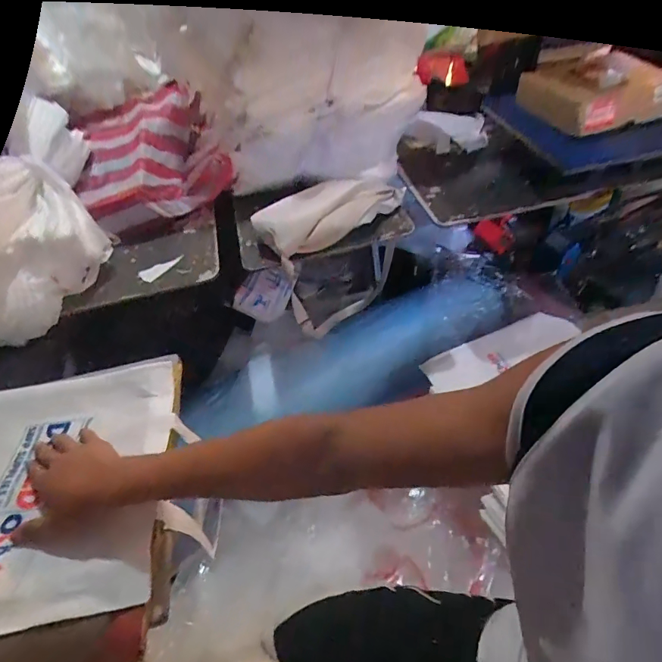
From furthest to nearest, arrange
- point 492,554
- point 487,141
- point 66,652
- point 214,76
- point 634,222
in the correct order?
1. point 634,222
2. point 487,141
3. point 492,554
4. point 214,76
5. point 66,652

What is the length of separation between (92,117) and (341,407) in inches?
41.59

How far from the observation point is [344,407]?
4.247 feet

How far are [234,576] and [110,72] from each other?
4.309ft

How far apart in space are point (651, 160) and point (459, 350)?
25.09 inches

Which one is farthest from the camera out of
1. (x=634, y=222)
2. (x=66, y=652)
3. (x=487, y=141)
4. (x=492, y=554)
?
(x=634, y=222)

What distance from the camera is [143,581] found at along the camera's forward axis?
456 millimetres

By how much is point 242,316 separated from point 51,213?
53.2 cm

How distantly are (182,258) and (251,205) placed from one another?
0.961ft

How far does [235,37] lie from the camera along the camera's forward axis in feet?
2.850

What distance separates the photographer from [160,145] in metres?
1.109

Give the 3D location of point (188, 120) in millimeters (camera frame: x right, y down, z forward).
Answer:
(-399, -589, 1192)

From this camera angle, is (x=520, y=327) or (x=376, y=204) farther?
(x=520, y=327)

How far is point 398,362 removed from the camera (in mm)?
1328

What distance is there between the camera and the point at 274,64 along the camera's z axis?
1.000 metres

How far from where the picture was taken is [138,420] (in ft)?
1.987

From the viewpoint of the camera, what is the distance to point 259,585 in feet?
3.597

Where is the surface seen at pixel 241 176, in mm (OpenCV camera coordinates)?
(-230, -397, 1093)

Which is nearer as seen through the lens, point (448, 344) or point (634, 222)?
point (448, 344)

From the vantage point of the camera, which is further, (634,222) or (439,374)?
(634,222)

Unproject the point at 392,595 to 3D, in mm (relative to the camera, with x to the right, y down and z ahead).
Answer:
(85, 363, 585)

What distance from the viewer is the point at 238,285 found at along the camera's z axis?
123.6 centimetres

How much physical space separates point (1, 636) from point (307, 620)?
37.4 cm
